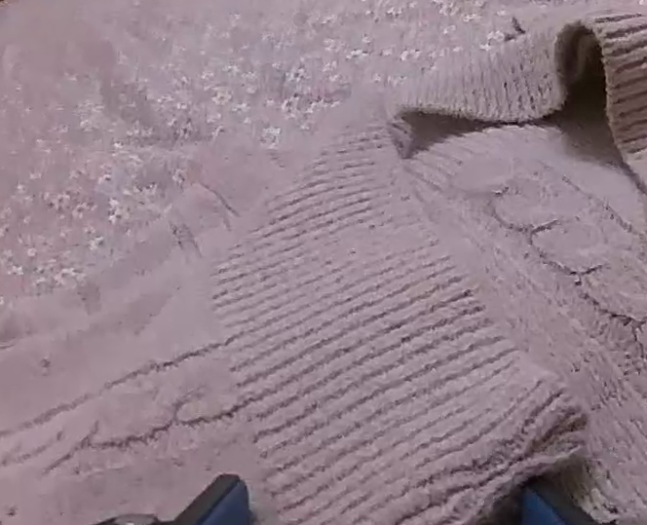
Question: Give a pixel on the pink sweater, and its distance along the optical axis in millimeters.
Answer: (642,297), 164 mm

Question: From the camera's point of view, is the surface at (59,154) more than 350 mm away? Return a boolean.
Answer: True

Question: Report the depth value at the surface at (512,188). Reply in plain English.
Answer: Close to 212 mm.

